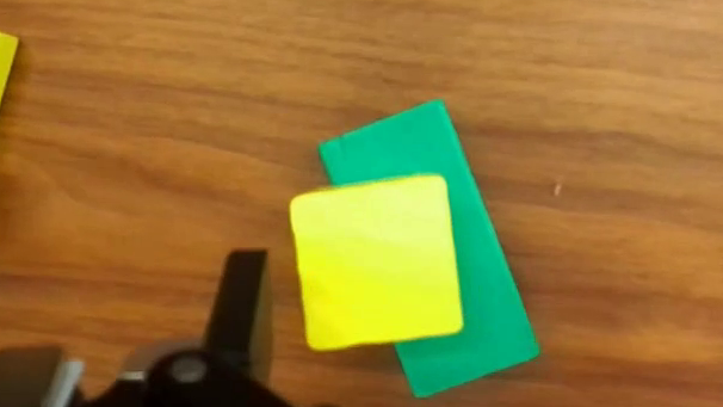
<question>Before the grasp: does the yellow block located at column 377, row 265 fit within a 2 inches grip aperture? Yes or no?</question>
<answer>yes</answer>
